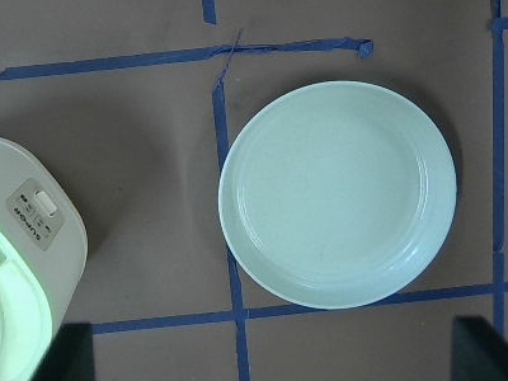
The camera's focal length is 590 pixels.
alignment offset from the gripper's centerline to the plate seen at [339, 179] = right by 8.5 cm, then down by 3.2 cm
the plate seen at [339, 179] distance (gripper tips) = 35.7 cm
